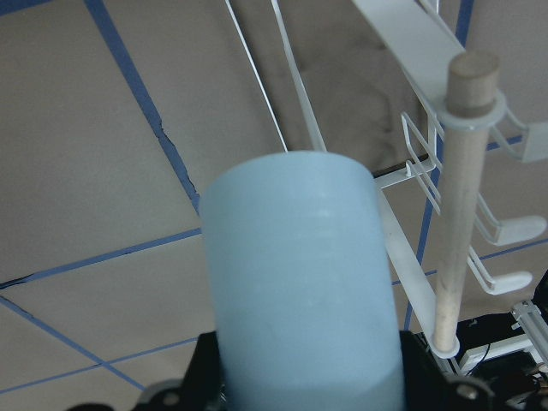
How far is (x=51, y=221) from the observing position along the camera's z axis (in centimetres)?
35.5

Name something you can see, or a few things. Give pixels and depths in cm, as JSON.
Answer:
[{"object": "wooden-tipped peg", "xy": [459, 197], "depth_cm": 14.8}, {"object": "IKEA cup", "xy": [300, 282], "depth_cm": 12.0}]

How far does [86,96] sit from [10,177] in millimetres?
101

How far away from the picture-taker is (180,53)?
0.872 feet

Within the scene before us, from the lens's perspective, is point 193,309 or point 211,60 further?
point 193,309

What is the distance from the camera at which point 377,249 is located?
0.134 m

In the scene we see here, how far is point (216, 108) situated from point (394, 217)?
0.187 metres

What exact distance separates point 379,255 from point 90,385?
25.95 inches

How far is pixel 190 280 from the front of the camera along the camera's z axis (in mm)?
470

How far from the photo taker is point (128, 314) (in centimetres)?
49.9

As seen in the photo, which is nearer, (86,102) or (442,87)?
(442,87)

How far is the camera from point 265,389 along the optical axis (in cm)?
11.8

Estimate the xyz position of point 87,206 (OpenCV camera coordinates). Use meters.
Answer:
(-0.166, 0.001, 0.351)

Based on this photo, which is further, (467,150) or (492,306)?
(492,306)

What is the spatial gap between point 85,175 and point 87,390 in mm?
484

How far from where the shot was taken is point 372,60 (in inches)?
11.75

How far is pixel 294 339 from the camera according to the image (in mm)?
118

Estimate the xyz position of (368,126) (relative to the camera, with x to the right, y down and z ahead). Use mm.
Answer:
(81, -69, 346)
